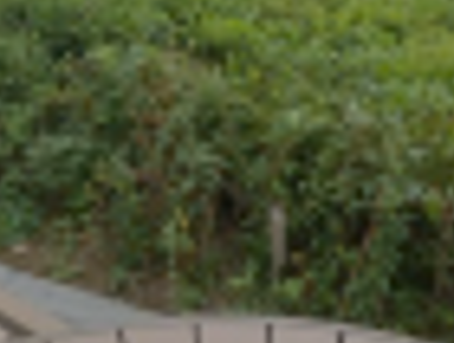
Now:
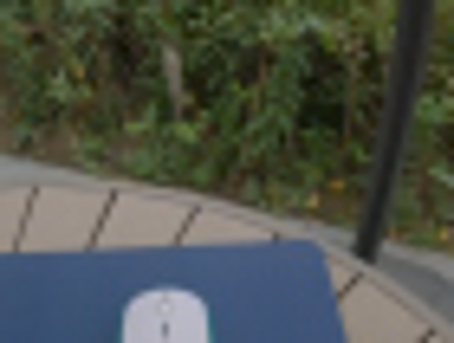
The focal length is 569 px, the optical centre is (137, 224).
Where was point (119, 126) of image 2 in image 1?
[217, 279]
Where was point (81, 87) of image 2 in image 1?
[183, 237]
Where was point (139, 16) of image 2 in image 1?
[248, 173]
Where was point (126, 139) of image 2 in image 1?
[223, 292]
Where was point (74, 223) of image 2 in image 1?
out of view
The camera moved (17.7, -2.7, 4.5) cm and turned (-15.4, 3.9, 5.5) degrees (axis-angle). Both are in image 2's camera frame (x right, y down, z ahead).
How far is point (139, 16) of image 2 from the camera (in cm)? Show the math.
In image 1: (248, 173)
Lens distortion: too large to triangulate
Estimated depth ≈ 155.2 cm
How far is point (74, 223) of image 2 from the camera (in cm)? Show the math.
In image 1: out of view, so can't triangulate
Estimated depth ≈ 45.4 cm
